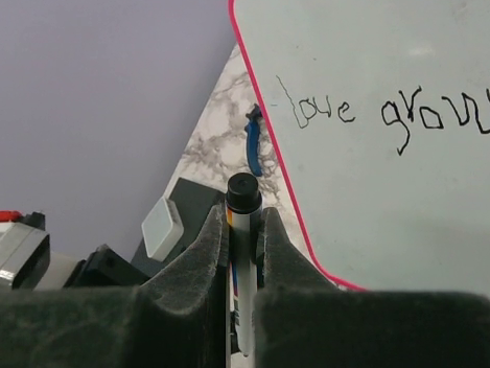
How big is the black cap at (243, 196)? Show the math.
Physical size ≈ 1.1 cm
Endpoints: (243, 173), (243, 212)
Apparent size = 212 − 173 = 39 px
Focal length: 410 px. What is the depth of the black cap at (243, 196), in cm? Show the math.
Distance = focal length × physical size ÷ apparent size = 410 × 1.1 ÷ 39 = 11.6 cm
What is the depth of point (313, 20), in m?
0.267
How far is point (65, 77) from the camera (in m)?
0.759
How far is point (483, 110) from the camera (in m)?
0.204
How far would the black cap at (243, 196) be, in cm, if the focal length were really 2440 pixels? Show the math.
Distance = focal length × physical size ÷ apparent size = 2440 × 1.1 ÷ 39 = 68.8 cm
